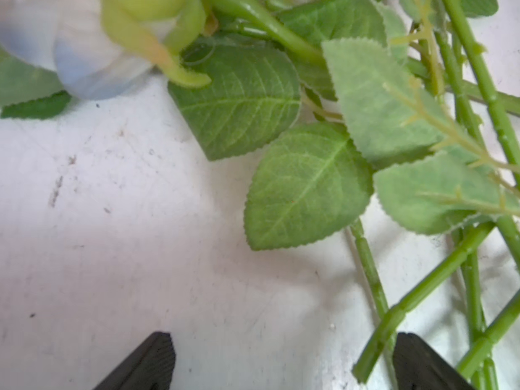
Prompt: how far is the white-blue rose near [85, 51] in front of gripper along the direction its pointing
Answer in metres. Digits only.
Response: 0.016

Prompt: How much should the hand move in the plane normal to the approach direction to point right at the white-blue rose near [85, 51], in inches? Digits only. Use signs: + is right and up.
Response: (-2.0, 3.4)

